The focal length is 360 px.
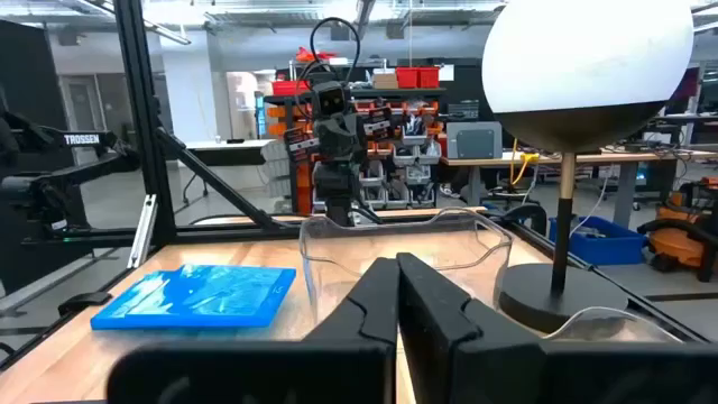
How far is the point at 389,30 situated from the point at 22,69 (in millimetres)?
3707

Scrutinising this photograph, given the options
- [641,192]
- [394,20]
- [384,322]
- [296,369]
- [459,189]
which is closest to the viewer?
[296,369]

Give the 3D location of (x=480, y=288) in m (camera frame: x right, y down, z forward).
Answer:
(0.172, 0.123, 0.532)

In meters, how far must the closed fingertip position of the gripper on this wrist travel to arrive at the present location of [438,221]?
0.698

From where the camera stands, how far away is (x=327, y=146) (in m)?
0.563

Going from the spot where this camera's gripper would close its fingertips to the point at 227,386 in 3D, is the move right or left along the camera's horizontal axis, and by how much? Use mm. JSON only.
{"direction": "left", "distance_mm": 24}

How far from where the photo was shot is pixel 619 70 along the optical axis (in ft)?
1.107

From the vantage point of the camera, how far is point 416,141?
222.9cm

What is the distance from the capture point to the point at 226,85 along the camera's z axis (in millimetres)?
4820

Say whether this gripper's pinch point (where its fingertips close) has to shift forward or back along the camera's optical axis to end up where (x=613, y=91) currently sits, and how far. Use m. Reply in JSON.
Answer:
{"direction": "forward", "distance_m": 0.230}

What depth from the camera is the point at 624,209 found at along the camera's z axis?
2.723 metres

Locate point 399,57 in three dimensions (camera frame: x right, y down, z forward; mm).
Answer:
(490, -1892, 4729)

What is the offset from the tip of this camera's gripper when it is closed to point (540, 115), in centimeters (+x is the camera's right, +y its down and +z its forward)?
(17.0, -10.9, 26.0)

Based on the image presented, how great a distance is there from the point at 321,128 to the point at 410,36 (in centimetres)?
462.3

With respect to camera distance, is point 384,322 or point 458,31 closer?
point 384,322

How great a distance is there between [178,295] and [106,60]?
5.096 m

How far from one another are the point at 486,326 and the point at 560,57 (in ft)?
1.223

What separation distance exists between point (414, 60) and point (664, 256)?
11.113 ft

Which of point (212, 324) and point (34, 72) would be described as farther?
point (34, 72)

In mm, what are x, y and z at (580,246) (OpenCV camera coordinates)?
(1446, 277, 2413)

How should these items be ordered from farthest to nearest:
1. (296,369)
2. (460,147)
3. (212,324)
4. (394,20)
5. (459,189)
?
1. (394,20)
2. (459,189)
3. (460,147)
4. (212,324)
5. (296,369)

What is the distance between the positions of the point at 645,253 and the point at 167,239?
2.885m

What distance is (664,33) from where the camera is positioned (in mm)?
335

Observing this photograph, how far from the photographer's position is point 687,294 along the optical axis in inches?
79.57

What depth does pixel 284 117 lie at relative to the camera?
8.230 feet

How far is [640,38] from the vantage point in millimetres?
334

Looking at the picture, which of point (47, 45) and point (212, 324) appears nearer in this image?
point (212, 324)
